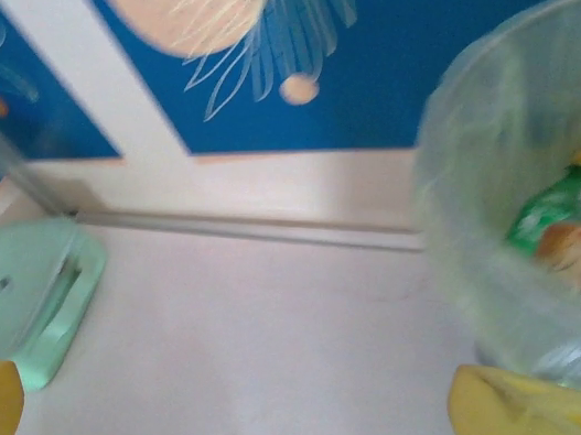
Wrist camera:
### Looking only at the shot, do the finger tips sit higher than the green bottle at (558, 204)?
No.

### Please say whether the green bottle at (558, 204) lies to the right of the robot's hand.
Yes.

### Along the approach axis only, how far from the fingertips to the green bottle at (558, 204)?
22.6 cm more.

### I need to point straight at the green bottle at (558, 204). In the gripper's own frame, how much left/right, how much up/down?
It's 24.1 cm right and 5.4 cm down in the gripper's frame.

